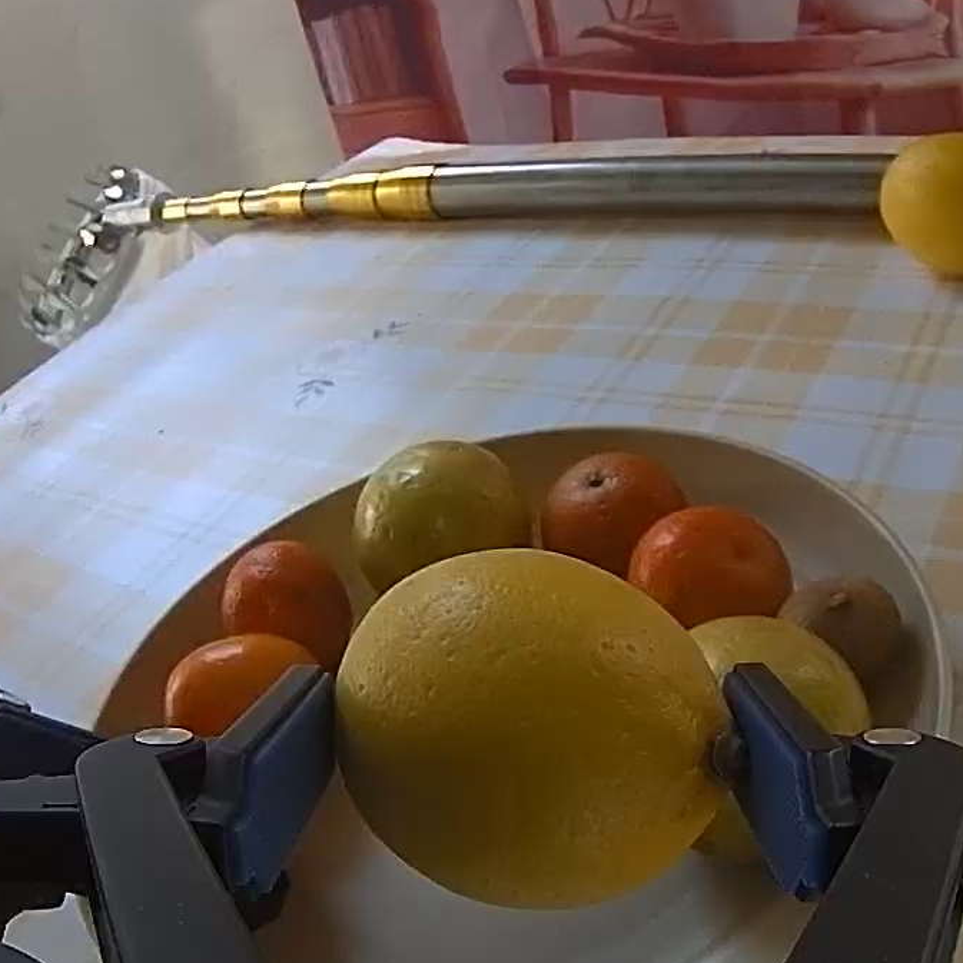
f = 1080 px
- Looking at the picture, what's the actual width of the lemon at (525,719)?
- ~4.6 centimeters
- Could you estimate how far the plate at (359,917) is from the camera?
- ~21.1 centimeters
- depth from camera for the lemon at (525,719)
- ~11.8 centimeters
